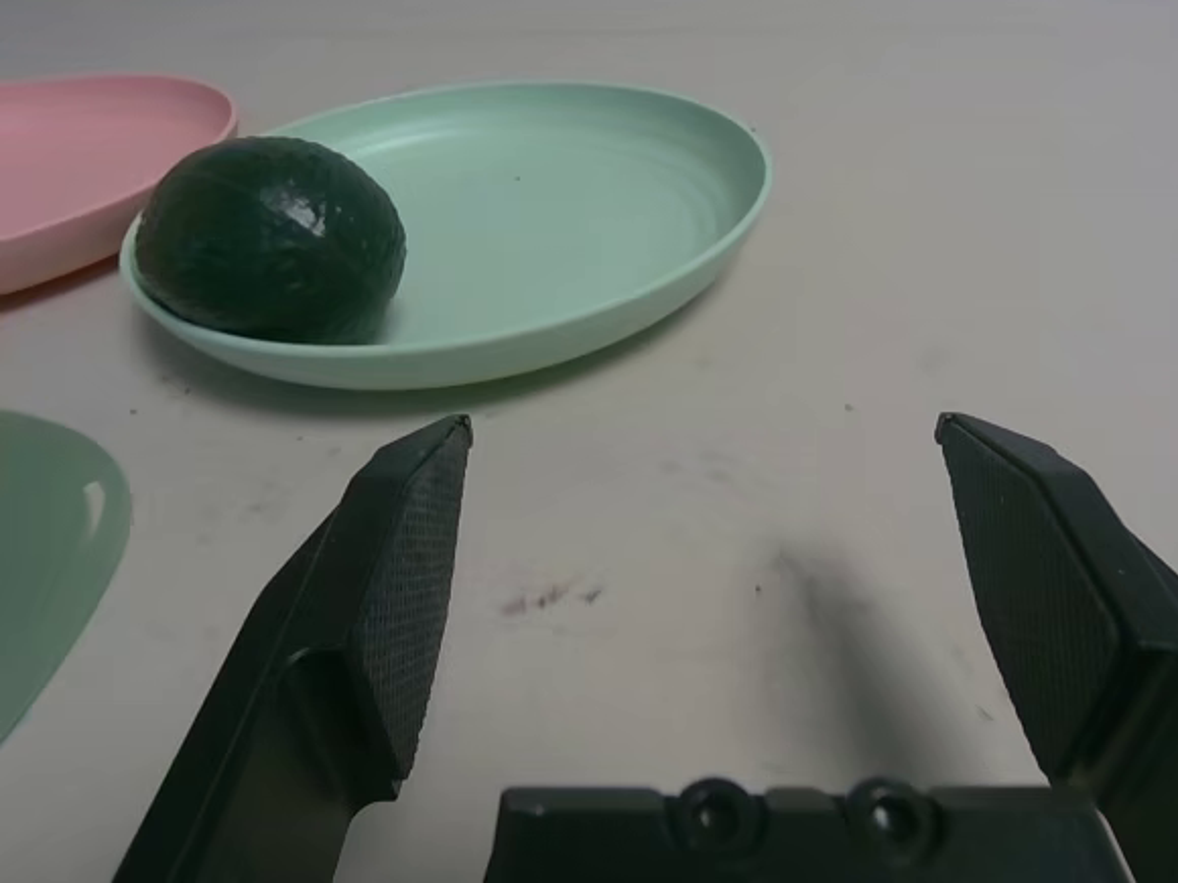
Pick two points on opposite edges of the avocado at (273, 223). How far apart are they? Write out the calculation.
Actual size ≈ 4.8 cm
Edge pixels: (255, 336), (288, 138)
Apparent size = √((288 − 255)² + (336 − 138)²) = 201 px
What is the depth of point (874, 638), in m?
0.14
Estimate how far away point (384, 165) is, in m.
0.29
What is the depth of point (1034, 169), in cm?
27.5
